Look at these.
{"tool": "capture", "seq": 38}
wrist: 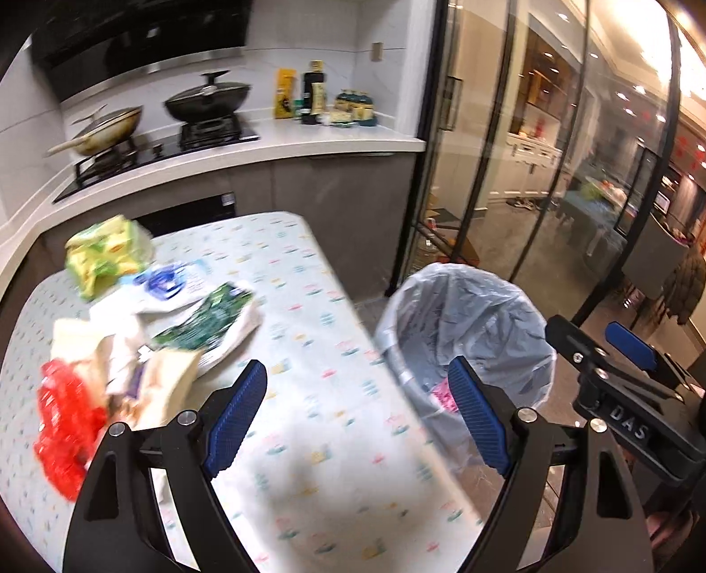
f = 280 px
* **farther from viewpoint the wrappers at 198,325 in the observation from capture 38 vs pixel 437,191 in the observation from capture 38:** Pixel 437,191 in the observation from capture 38
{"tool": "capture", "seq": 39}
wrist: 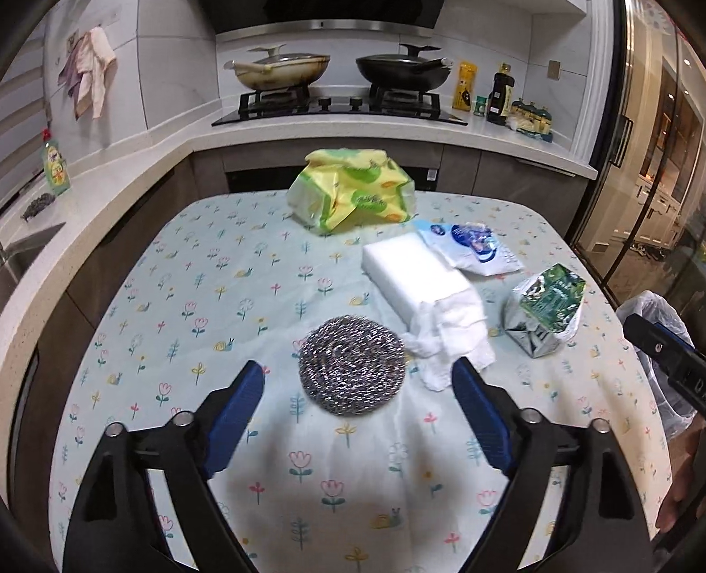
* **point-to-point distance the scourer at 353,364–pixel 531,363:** 0.170 m
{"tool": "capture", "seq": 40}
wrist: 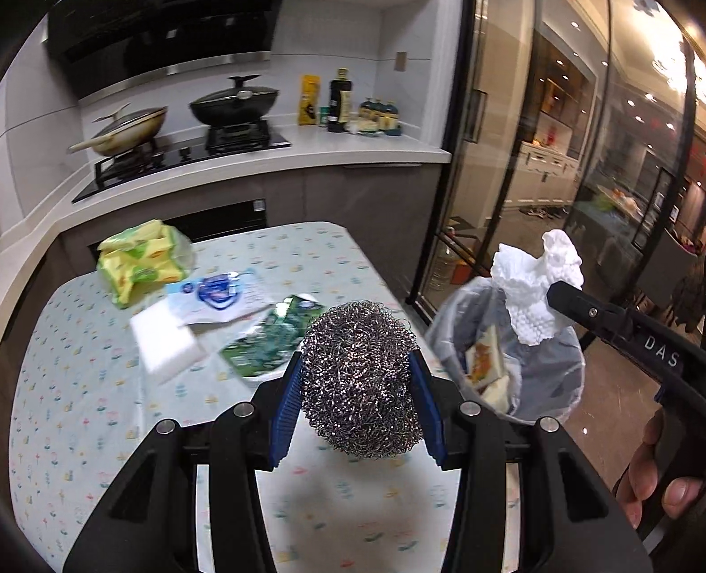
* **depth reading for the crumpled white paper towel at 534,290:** 0.150 m
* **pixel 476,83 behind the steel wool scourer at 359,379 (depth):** 0.584 m
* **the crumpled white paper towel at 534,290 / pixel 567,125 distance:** 0.702 m
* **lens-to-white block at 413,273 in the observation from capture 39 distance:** 0.248 m
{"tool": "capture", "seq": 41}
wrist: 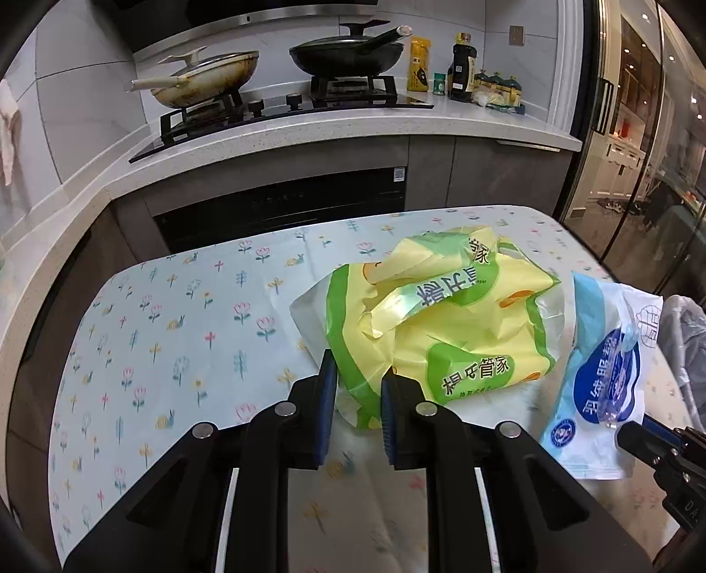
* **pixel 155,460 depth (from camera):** 0.132 m
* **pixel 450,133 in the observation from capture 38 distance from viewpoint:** 0.812 m
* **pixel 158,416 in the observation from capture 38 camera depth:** 0.139 m
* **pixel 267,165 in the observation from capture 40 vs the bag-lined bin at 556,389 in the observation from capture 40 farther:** Pixel 267,165 in the observation from capture 40
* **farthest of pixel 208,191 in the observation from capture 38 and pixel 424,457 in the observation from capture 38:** Pixel 208,191 in the observation from capture 38
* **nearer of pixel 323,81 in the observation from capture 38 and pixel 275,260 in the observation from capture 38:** Pixel 275,260 in the observation from capture 38
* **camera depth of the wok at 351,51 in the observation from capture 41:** 0.475 m
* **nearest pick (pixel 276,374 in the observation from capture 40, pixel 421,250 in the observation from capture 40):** Pixel 276,374 in the observation from capture 40
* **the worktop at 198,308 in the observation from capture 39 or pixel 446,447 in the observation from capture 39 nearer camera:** Pixel 446,447 in the observation from capture 39
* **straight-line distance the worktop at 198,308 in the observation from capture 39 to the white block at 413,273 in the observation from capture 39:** 0.220 m
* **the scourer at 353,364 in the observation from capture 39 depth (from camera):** 0.180 m
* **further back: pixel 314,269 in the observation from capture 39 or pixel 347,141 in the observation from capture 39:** Pixel 347,141 in the observation from capture 39
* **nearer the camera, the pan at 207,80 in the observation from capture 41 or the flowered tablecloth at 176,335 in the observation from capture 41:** The flowered tablecloth
